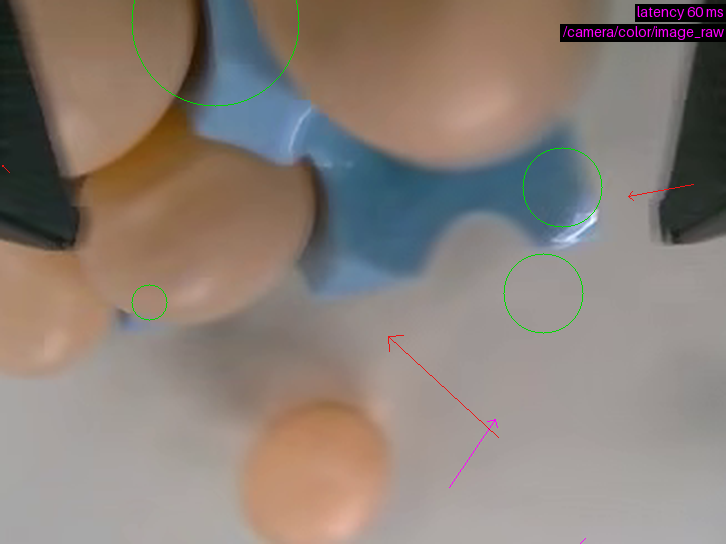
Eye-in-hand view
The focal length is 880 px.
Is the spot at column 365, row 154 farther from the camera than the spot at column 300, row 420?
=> No.
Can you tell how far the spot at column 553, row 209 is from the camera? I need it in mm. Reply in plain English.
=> Approximately 160 mm.
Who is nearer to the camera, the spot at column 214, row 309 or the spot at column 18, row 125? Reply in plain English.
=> The spot at column 18, row 125 is closer.
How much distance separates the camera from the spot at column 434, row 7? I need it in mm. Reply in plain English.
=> Close to 108 mm.
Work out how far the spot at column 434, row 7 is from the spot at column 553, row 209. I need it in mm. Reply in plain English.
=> It comes to 62 mm.
